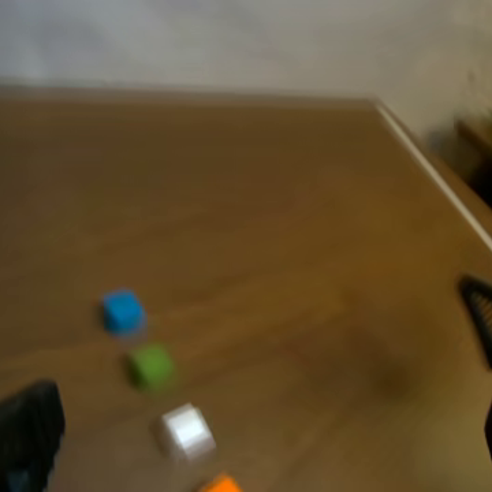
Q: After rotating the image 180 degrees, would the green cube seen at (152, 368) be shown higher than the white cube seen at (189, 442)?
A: no
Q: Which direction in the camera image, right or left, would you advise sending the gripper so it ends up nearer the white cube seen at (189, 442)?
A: left
